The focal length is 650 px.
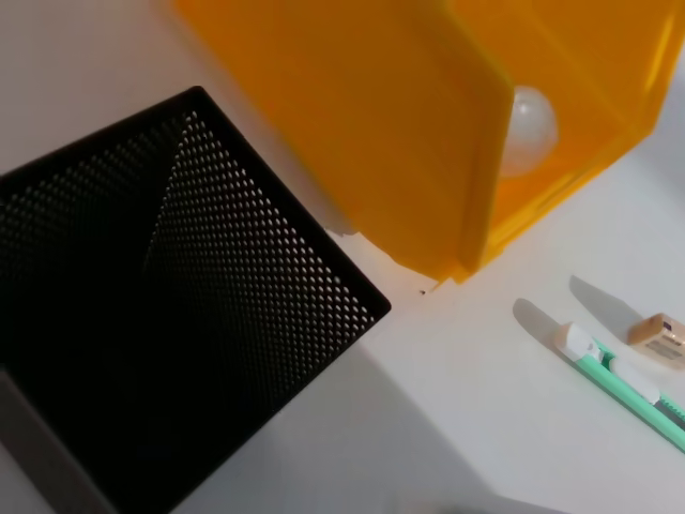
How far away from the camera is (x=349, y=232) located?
0.292 metres

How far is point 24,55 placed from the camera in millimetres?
271

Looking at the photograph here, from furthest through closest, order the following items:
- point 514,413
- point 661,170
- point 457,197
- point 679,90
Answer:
1. point 679,90
2. point 661,170
3. point 514,413
4. point 457,197

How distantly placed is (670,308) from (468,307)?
12.6 cm

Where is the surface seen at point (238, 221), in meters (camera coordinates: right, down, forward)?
(-0.027, -0.010, 0.178)

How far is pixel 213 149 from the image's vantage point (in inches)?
6.58

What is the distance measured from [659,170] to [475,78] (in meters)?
0.253

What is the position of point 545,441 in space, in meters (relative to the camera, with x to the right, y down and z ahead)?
(0.090, 0.078, 0.280)

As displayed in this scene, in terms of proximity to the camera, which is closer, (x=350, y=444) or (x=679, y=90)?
(x=350, y=444)

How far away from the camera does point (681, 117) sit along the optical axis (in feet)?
1.423

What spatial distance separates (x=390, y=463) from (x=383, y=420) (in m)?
0.016

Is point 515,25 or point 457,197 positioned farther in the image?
point 515,25

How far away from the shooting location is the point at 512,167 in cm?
30.0

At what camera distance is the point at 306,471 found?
237 mm

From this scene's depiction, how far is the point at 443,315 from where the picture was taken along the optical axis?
0.955 ft

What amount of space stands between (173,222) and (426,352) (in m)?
0.129

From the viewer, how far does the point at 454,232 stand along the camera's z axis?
0.237 m

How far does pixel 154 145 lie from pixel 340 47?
0.331 ft

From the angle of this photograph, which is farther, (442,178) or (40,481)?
(442,178)

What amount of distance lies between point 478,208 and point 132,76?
0.164 m

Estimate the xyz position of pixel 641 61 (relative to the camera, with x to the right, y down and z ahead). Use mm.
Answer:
(135, -87, 290)

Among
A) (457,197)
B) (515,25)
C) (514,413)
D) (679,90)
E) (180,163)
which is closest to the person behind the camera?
(180,163)

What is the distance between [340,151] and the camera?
0.269 meters
